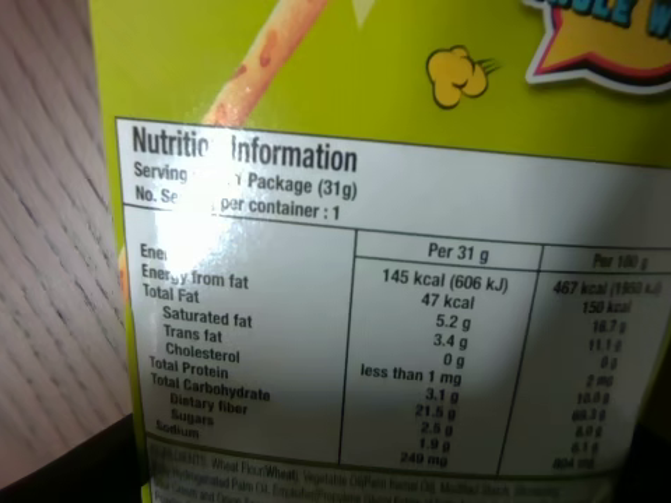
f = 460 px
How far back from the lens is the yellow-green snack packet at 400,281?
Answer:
~5.5 centimetres
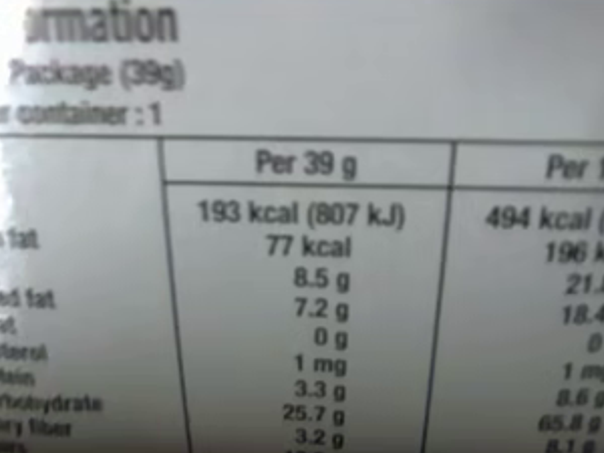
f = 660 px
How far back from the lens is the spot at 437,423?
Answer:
~5.9 centimetres
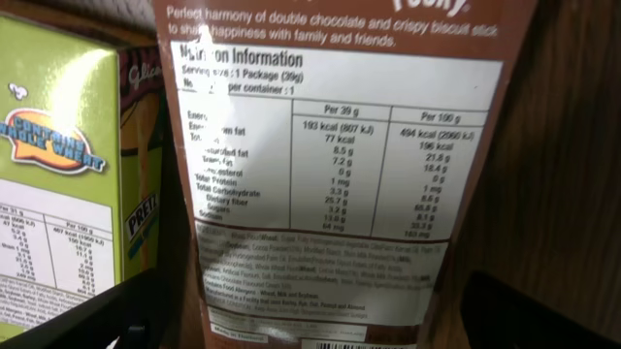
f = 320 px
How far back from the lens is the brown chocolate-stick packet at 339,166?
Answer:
~7.5 centimetres
